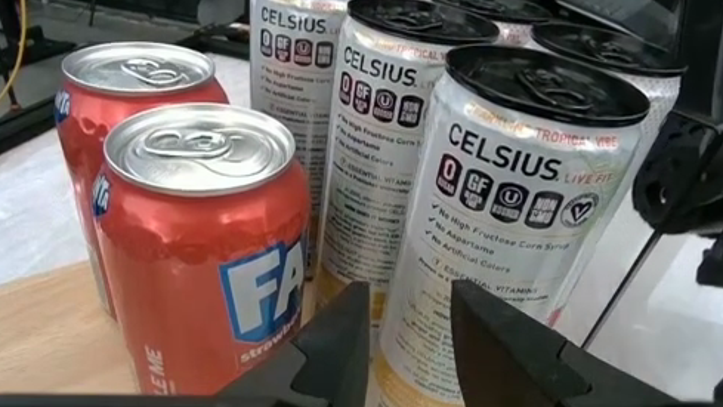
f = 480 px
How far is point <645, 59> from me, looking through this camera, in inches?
The camera is 6.4in from point <645, 59>.

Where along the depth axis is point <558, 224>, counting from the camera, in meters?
Looks like 0.124m.

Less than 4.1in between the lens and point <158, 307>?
No

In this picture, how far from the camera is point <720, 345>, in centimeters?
It's 34.4cm away.

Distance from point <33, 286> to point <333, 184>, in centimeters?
The distance is about 17.1cm.

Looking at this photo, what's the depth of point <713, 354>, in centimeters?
33.4cm, roughly.

